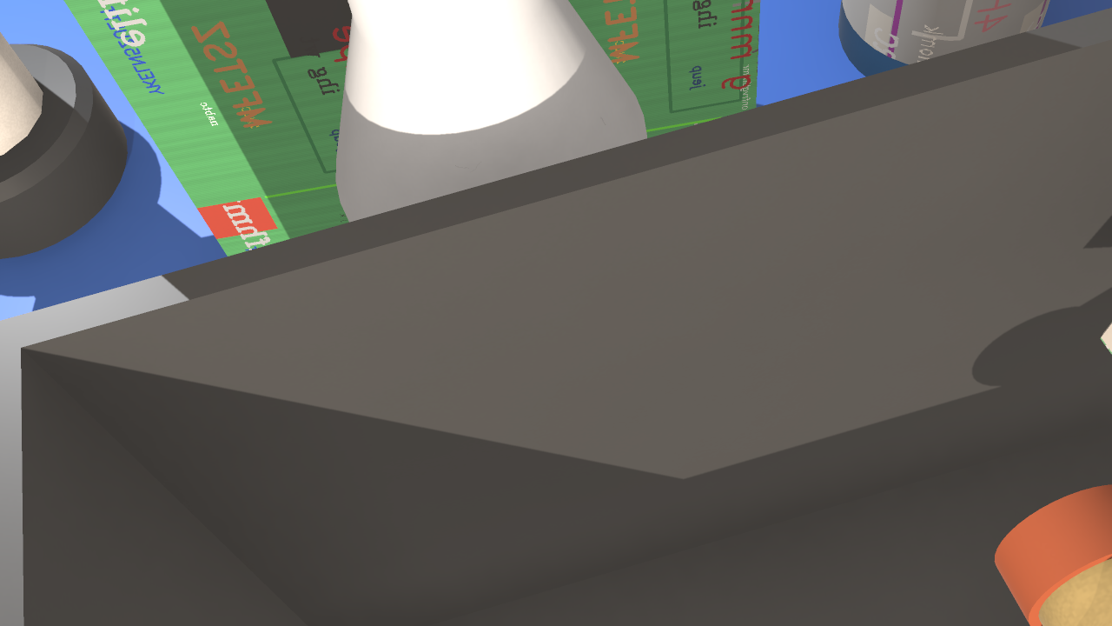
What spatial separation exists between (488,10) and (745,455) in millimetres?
138

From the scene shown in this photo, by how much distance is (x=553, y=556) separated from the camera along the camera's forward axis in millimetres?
296

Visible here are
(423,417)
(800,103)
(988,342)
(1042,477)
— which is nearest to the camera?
(800,103)

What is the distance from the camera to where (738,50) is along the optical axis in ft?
0.975

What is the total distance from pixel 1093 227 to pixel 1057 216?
0.012 metres

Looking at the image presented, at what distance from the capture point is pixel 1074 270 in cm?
23.8

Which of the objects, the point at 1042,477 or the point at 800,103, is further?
the point at 1042,477

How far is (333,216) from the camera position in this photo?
0.334m

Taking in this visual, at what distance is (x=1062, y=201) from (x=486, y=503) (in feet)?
0.436

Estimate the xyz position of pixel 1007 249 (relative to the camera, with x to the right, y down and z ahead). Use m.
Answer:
(0.087, -0.012, 0.224)

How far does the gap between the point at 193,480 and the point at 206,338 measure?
0.153 ft

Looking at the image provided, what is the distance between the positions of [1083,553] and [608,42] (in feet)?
0.520

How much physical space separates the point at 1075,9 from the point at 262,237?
28.5cm

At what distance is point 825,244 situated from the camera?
206 millimetres

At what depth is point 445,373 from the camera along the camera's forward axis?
0.209m

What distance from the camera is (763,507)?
1.001 feet

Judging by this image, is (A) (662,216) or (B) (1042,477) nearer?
(A) (662,216)

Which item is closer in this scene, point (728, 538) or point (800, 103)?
point (800, 103)

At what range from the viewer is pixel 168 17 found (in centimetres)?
26.5

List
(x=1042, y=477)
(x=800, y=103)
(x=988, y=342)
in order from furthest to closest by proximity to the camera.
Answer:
(x=1042, y=477), (x=988, y=342), (x=800, y=103)

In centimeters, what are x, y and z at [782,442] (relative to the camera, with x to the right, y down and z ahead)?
(5.3, 3.0, 27.3)

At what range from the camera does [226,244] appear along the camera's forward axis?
1.111ft

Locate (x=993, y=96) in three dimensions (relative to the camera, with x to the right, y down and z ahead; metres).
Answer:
(0.068, -0.034, 0.182)
